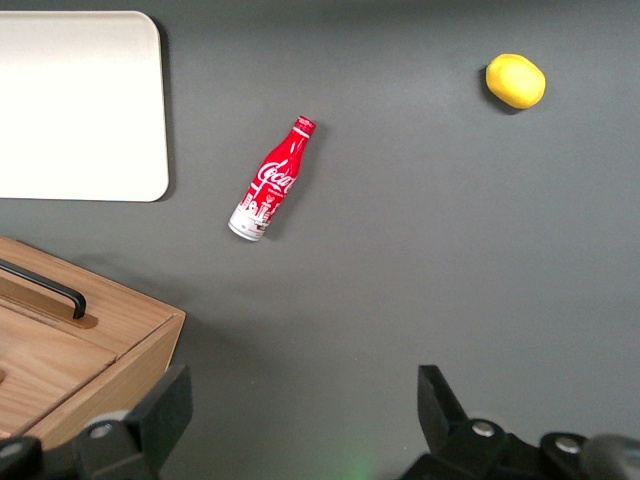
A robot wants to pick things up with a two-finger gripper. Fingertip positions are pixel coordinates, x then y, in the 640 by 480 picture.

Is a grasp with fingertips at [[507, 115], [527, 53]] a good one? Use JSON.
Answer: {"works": true}

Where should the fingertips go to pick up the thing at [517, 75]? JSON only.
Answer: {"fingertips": [[493, 108], [531, 57]]}

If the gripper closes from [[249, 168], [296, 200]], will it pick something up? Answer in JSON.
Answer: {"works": true}

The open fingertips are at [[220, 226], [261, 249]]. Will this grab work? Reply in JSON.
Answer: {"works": false, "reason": "slips"}

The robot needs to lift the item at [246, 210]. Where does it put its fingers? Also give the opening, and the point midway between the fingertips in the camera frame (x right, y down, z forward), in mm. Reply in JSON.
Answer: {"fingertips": [[255, 165], [297, 191]], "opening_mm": 71, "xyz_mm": [-70, -89, 556]}

